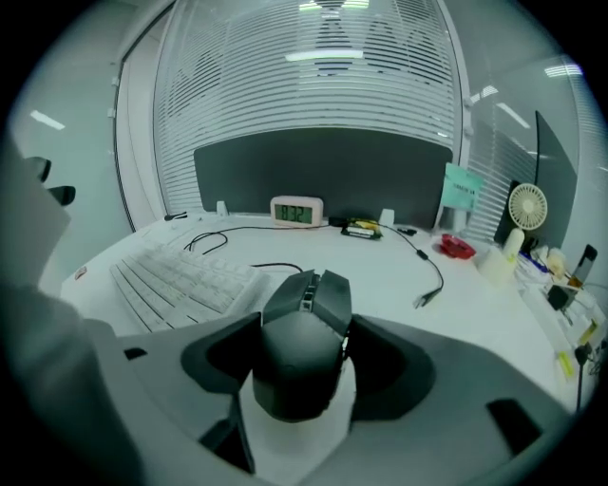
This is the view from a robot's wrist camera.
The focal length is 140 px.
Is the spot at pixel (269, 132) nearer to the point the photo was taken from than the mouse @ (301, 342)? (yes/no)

no

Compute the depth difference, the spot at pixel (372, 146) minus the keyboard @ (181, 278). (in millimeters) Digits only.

137

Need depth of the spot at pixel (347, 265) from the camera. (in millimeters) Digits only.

231

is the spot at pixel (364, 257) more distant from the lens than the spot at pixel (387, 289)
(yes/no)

yes

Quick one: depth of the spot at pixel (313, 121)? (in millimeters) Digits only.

331

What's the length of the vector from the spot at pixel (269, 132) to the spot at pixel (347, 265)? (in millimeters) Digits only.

382

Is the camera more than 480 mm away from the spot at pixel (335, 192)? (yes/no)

no

